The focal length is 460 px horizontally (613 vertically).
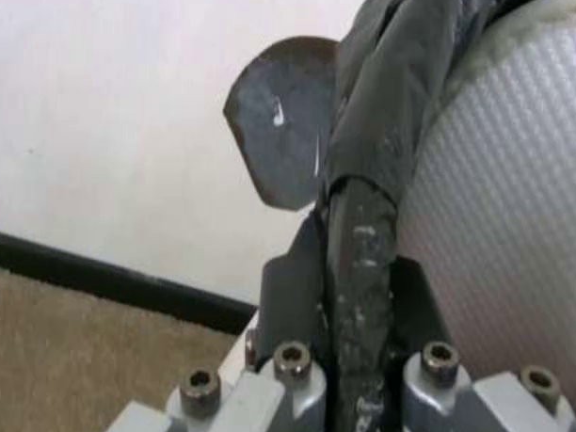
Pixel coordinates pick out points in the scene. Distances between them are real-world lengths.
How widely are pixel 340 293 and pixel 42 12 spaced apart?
0.40 meters

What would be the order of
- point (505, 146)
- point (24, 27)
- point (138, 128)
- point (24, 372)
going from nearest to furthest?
point (505, 146) → point (24, 27) → point (138, 128) → point (24, 372)

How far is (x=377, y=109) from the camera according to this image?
0.12 m

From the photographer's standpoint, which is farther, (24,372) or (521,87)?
(24,372)

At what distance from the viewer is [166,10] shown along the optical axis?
0.39m

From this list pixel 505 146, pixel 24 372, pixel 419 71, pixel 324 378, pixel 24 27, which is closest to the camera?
pixel 324 378

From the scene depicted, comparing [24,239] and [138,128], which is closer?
[138,128]

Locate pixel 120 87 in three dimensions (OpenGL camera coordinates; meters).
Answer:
(-0.157, 0.090, -0.436)

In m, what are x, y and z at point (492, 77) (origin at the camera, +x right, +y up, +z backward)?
(0.062, 0.031, -0.140)

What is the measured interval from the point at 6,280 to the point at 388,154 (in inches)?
24.71

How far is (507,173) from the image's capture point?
5.82 inches

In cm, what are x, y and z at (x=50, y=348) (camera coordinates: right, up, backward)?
(-30.0, -12.6, -57.2)

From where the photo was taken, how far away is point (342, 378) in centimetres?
9.0

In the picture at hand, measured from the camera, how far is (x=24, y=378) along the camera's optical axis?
1.783 ft

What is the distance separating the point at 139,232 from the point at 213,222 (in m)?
0.09

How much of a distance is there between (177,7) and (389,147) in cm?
32.4

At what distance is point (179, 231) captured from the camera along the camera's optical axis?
55.5 cm

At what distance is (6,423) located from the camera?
1.680ft

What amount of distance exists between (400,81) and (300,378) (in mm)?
63

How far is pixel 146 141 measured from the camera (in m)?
0.47

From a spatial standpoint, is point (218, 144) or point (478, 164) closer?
point (478, 164)

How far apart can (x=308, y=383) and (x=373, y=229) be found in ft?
0.10

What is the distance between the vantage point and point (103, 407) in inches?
22.01
